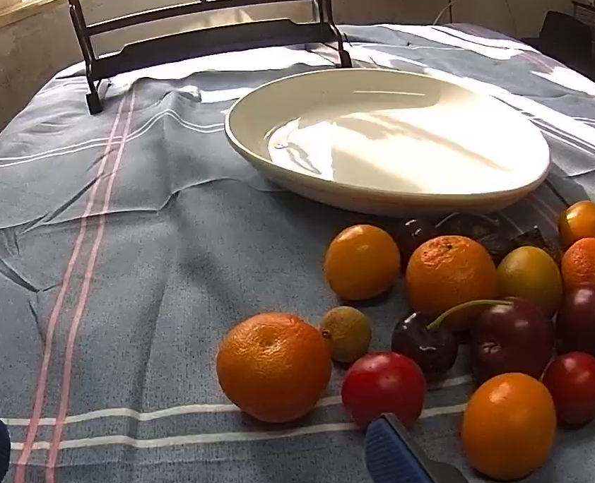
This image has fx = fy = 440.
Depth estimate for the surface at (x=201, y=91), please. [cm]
About 50.8 centimeters.
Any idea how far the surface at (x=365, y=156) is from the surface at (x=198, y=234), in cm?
About 15.0 centimeters apart.
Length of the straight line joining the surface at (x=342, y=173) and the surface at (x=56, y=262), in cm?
Looks like 20.3 centimeters.
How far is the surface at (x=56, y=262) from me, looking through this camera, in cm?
I'd say 24.7 centimeters.
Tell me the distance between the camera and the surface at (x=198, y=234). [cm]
About 25.3 centimeters.
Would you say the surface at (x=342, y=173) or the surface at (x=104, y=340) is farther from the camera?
It's the surface at (x=342, y=173).
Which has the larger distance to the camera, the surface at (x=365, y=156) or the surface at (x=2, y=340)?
I think the surface at (x=365, y=156).
